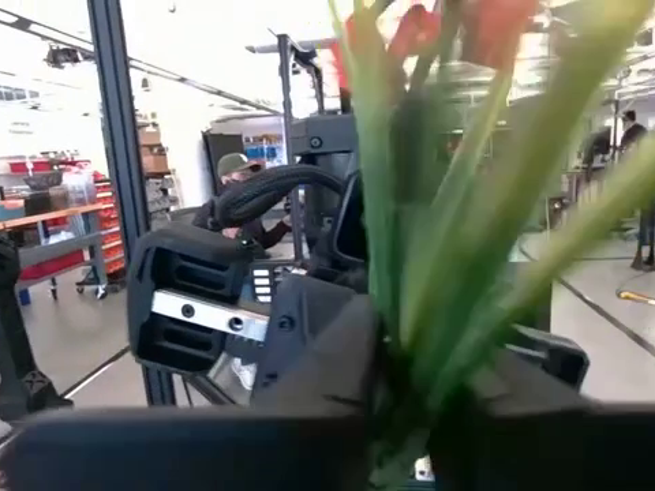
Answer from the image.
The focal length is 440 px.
From the camera's viewpoint, the farther of the point at x=347, y=398 and the point at x=651, y=379 is the point at x=651, y=379.
The point at x=642, y=463 appears at a camera distance of 3 centimetres.
The point at x=603, y=344 has a depth from the camera of 290 centimetres.
As the crow flies, the point at x=467, y=398 to the point at x=603, y=344 is 344 centimetres.
The depth of the point at x=221, y=296 is 19 centimetres.
Comparing the point at x=603, y=334 with the point at x=467, y=398, the nearer to the camera is the point at x=467, y=398.
